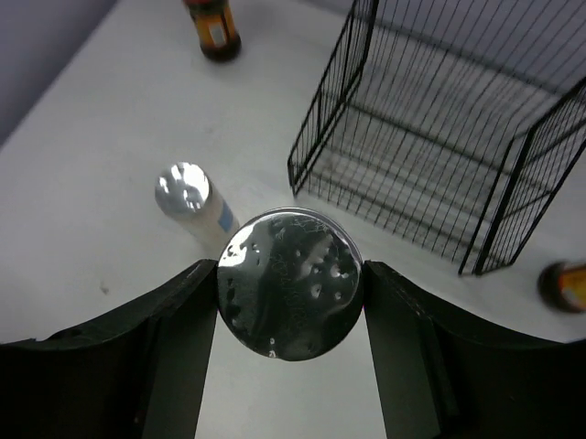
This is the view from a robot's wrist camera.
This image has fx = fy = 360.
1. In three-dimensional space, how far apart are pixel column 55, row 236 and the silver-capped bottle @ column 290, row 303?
about 50.9 centimetres
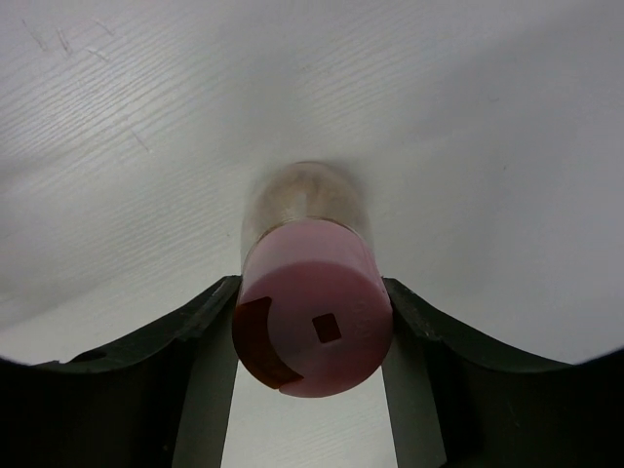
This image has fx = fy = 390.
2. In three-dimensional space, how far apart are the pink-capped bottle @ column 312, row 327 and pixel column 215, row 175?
about 11.8 centimetres
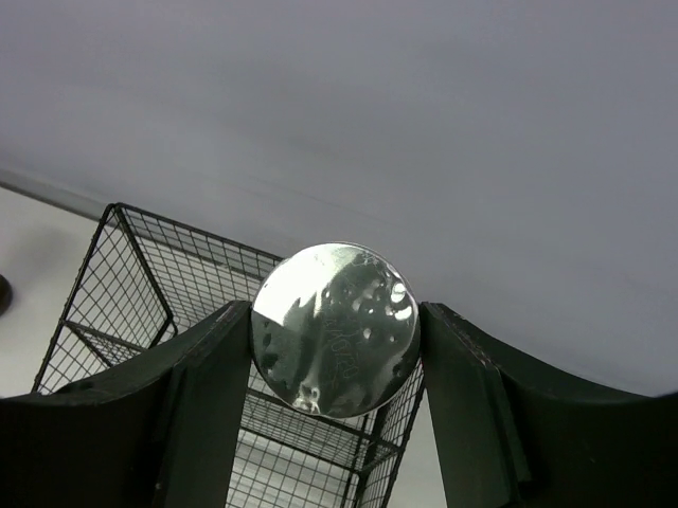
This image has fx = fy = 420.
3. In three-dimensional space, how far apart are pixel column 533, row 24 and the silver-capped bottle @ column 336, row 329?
about 21.4 centimetres
